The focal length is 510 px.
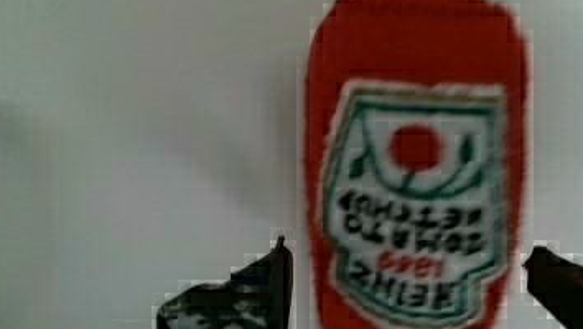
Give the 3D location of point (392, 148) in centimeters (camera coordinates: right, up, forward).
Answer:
(2.9, 0.5, 14.7)

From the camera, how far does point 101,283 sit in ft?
0.603

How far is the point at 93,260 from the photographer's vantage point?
0.184 meters

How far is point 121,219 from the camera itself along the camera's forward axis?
0.185m

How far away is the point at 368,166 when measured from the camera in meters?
0.150

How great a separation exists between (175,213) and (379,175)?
79 millimetres

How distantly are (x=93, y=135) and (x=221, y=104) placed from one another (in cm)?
4.8

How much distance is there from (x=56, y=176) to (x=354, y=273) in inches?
4.41

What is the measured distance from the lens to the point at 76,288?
0.184m

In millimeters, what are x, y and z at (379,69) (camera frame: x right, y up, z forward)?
(25, 27, 144)

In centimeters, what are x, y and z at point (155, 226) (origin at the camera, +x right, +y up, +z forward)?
(-4.9, -2.2, 18.5)

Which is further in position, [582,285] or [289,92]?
[289,92]

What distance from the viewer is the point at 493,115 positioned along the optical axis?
5.60 inches

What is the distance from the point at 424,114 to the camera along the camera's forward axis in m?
0.144

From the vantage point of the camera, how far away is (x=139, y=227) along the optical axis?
0.185m

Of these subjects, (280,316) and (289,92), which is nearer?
(280,316)

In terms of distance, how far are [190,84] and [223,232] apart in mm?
56

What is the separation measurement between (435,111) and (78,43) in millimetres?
131

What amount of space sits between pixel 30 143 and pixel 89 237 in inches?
1.58

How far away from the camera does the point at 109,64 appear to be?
18.9 centimetres
